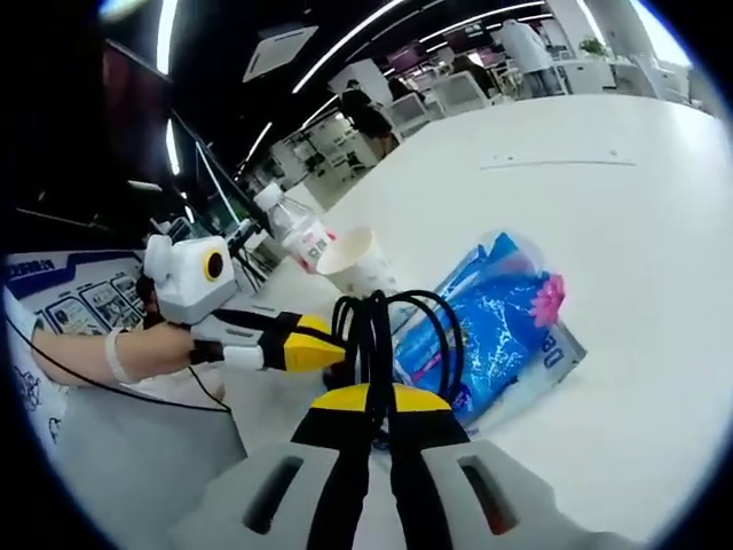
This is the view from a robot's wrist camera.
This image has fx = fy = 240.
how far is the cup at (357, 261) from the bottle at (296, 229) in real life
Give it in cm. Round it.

9 cm

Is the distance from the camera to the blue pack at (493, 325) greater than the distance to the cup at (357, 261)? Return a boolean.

false

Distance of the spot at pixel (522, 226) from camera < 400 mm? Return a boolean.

true

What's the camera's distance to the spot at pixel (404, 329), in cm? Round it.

22 cm

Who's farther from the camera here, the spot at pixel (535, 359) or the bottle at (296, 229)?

the bottle at (296, 229)

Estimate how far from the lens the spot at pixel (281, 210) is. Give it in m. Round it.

0.24 m

